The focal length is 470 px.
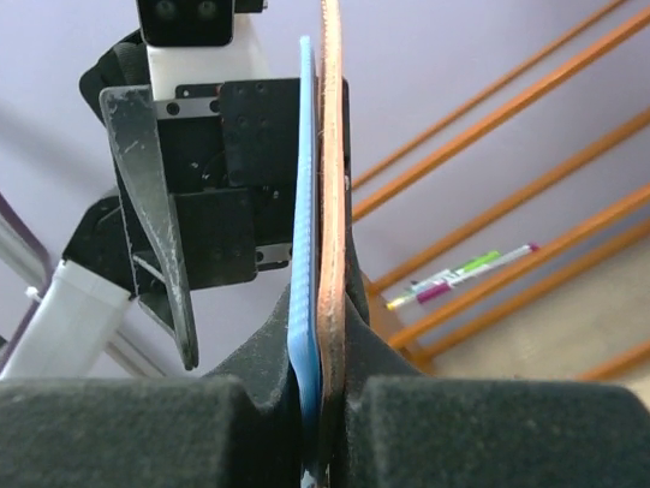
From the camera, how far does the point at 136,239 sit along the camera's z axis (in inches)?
8.61

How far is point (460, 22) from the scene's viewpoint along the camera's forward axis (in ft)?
1.883

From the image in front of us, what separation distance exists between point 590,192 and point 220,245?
0.518 metres

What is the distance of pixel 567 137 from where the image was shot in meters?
0.590

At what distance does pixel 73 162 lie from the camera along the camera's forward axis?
1.987ft

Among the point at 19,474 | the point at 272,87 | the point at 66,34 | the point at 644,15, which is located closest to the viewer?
the point at 19,474

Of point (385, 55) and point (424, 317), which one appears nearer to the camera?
point (424, 317)

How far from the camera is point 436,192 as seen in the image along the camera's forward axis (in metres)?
0.623

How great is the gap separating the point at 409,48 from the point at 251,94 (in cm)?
42.1

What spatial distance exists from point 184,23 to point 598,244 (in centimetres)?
61.0

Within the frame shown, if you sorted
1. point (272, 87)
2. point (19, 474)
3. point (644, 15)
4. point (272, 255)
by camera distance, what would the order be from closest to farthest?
1. point (19, 474)
2. point (272, 87)
3. point (272, 255)
4. point (644, 15)

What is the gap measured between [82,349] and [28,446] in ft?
1.167

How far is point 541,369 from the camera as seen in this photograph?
0.560 meters

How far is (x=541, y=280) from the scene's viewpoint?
2.132 ft

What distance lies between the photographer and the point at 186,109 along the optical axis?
21.6cm

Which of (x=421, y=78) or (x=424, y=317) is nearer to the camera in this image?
(x=424, y=317)

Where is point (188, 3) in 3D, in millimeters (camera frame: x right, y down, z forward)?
(-60, -105, 204)

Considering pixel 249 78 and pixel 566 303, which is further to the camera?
pixel 566 303

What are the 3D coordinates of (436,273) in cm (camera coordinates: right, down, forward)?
(13.8, 3.6, 58.6)

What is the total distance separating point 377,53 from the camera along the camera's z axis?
58.0cm

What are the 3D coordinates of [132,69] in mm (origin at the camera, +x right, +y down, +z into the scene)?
(-107, -98, 260)

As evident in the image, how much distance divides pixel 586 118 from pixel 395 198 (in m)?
0.254

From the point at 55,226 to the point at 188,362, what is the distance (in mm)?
570
